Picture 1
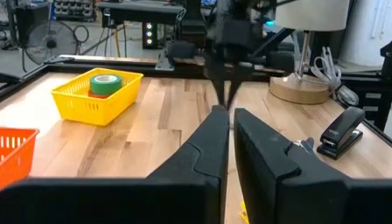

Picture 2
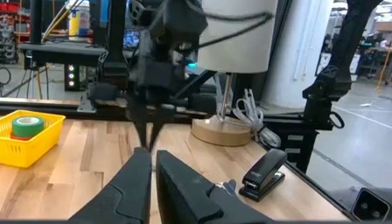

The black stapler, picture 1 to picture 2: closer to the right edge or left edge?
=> left edge
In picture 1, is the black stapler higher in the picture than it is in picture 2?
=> yes
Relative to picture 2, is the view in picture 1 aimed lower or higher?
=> lower
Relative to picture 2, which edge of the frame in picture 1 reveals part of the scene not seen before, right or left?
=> left
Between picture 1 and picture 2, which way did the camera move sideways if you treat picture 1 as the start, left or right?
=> right
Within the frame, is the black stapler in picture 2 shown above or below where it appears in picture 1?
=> below
